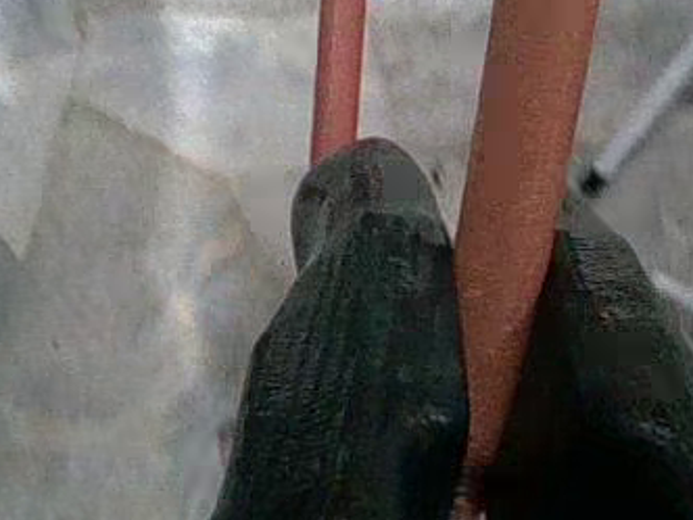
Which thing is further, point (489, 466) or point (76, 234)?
point (76, 234)

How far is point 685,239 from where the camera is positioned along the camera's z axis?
102.0 cm

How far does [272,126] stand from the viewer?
2.573 feet

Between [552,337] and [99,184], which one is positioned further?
[99,184]

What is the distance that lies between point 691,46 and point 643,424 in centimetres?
87.4

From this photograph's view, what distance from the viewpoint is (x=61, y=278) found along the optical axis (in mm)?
747

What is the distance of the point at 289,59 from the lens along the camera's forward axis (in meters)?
0.773

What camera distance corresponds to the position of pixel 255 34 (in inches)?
29.69

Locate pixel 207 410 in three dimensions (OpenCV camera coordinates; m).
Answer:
(-0.133, 0.143, 0.832)

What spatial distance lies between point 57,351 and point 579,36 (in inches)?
29.63

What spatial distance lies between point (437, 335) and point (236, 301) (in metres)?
0.764

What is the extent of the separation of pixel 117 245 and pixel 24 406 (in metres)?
0.161

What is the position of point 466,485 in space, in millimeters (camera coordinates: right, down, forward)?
(10, 19, 72)

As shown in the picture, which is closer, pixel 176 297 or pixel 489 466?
pixel 489 466

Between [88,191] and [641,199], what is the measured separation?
61.8cm

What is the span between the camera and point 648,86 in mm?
942

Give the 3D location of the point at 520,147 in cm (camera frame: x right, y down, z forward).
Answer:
(1.4, -0.9, 6.8)

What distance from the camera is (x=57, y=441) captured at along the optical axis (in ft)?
2.569

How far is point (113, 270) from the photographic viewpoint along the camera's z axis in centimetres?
76.4

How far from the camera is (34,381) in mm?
761

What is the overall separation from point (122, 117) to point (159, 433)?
0.980 feet
